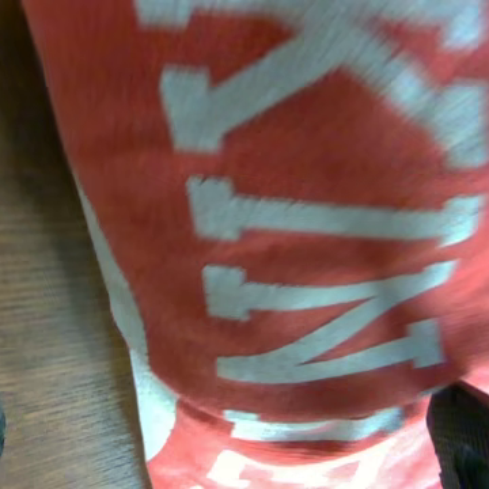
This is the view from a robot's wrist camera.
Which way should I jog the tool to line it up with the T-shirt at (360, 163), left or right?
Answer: right
